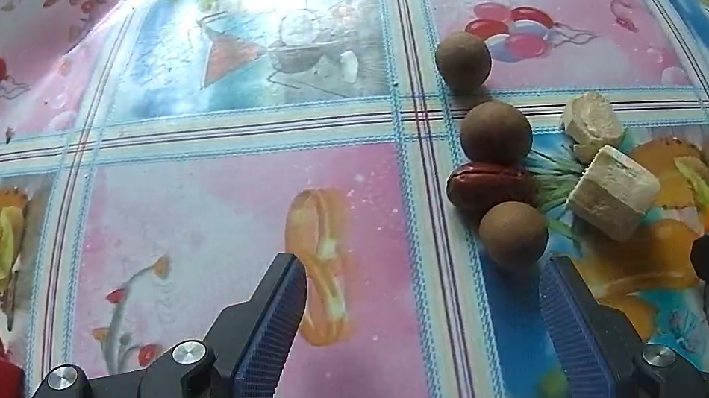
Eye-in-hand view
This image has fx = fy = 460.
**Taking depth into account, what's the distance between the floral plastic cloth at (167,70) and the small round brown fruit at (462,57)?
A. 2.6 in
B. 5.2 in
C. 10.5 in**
B.

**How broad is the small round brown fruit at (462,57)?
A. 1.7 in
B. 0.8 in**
B.

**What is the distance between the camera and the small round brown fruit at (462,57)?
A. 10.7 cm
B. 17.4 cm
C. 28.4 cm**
B.

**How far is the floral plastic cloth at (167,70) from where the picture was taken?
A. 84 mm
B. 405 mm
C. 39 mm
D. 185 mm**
D.

